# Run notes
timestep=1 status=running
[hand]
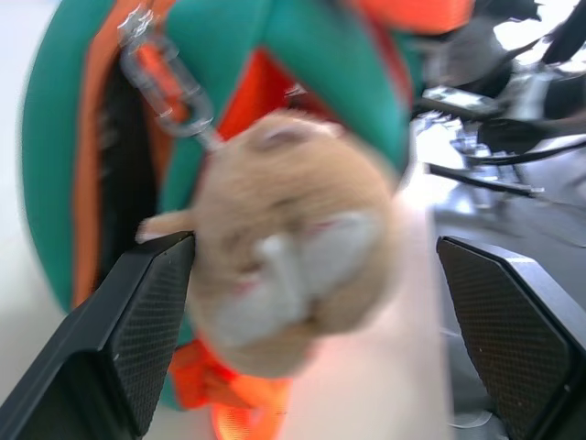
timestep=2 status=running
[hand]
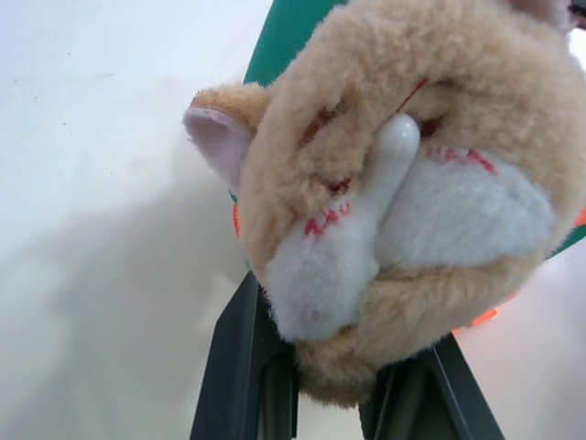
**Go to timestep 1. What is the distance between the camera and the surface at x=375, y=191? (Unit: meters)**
0.092 meters

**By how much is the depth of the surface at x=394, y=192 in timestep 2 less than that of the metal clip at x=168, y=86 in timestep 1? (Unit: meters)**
0.043 meters

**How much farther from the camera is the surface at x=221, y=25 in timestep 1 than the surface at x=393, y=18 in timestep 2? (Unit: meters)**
0.051 meters

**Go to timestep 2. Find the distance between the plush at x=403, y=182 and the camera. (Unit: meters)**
0.057 meters

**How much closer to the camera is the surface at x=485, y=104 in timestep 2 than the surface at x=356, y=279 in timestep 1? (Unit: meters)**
0.037 meters

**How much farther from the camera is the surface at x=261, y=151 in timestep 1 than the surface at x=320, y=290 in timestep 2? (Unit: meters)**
0.037 meters

